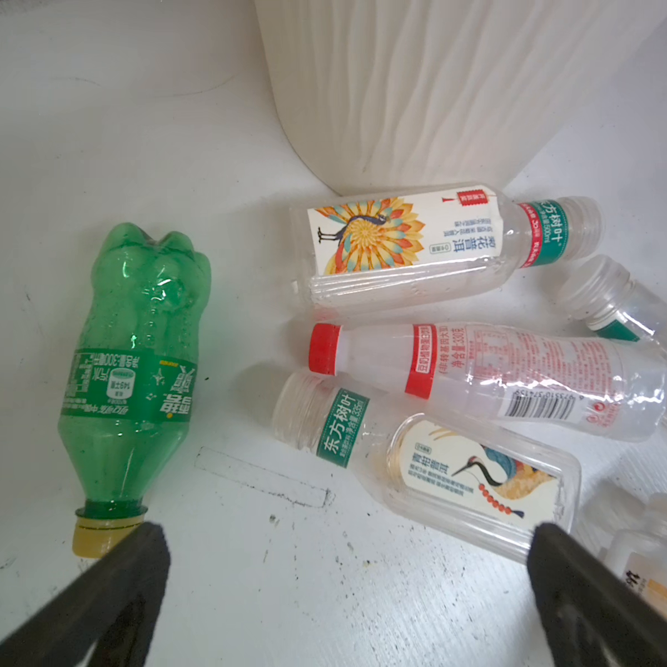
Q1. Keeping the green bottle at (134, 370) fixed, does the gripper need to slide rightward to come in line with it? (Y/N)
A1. N

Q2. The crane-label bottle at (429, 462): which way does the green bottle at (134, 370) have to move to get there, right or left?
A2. right

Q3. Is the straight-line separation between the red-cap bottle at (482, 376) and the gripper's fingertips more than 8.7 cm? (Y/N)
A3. Y

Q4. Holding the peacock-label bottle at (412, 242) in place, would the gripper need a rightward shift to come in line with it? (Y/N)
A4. Y

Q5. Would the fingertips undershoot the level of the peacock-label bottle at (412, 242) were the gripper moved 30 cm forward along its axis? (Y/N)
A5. N

